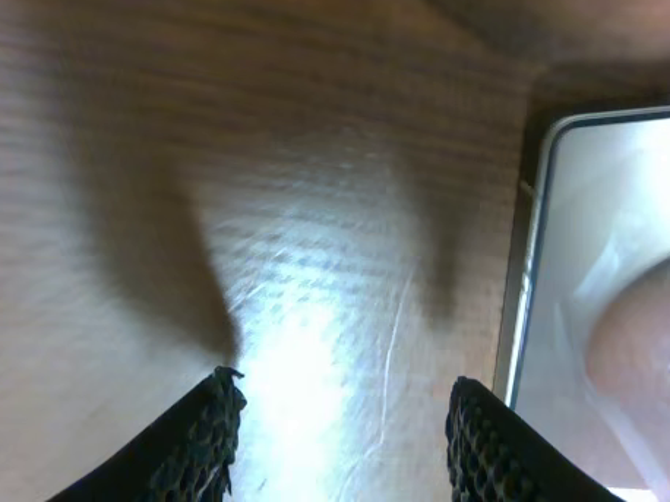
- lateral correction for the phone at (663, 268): right
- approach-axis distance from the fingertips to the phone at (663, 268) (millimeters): 21
